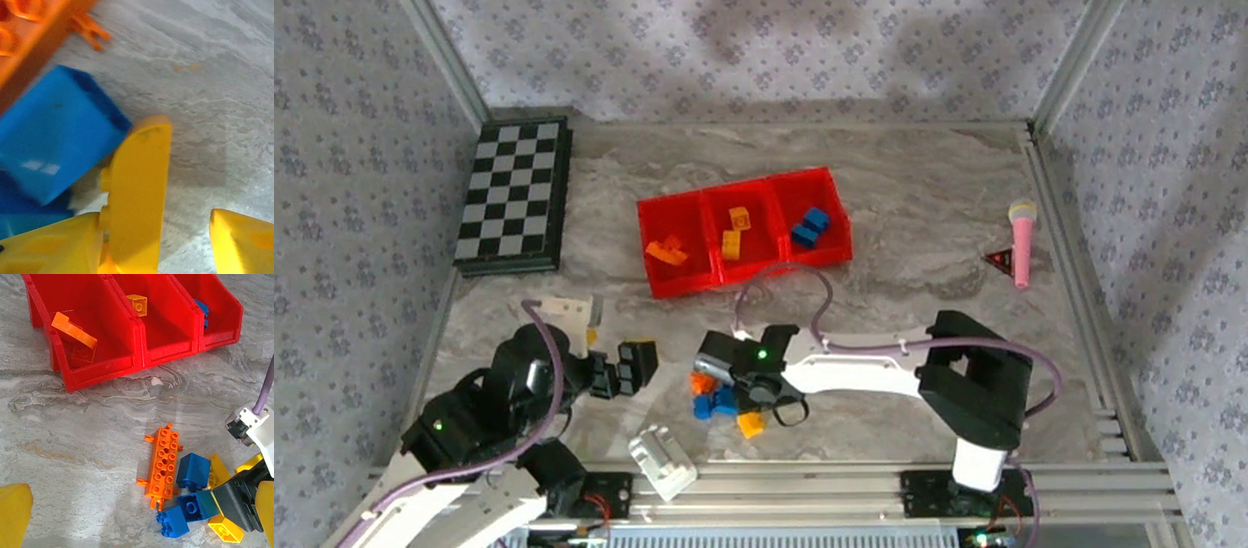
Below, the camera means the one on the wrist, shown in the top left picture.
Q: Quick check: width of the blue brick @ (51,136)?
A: ~0.032 metres
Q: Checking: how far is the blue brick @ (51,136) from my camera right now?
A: ~0.072 metres
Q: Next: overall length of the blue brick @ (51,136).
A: ~0.049 metres
